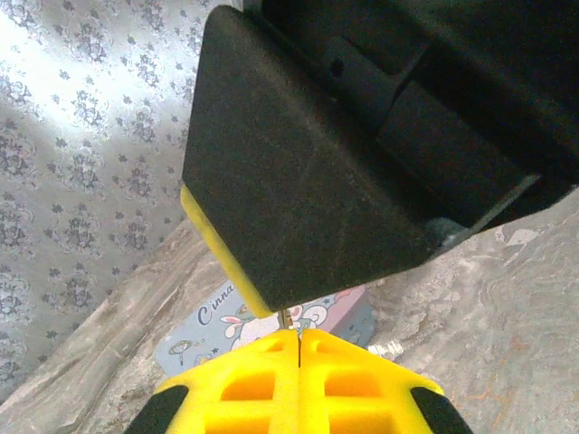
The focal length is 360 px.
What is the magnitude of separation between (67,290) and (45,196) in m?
0.134

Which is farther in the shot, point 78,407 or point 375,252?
point 78,407

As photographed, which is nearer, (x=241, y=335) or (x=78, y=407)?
(x=241, y=335)

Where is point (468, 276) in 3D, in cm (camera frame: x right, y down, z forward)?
(18.4, 6.2, 37.2)

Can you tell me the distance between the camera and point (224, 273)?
0.491m

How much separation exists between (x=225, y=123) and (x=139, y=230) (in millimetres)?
560

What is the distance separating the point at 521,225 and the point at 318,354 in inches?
16.20

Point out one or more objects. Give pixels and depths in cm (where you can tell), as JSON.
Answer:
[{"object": "key", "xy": [287, 317]}, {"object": "box", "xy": [204, 333], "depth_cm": 32.6}]

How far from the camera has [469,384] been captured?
0.970 feet

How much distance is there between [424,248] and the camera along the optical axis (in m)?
0.045

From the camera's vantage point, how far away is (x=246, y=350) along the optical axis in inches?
3.07

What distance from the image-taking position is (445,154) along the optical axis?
0.155 feet

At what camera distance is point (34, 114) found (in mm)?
439

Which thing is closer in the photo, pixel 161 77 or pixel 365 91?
pixel 365 91

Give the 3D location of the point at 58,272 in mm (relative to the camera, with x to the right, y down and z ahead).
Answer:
(-322, 75, 480)

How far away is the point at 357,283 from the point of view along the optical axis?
0.053 meters

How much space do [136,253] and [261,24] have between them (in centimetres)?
57.0

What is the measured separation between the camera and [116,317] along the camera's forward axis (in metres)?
0.490
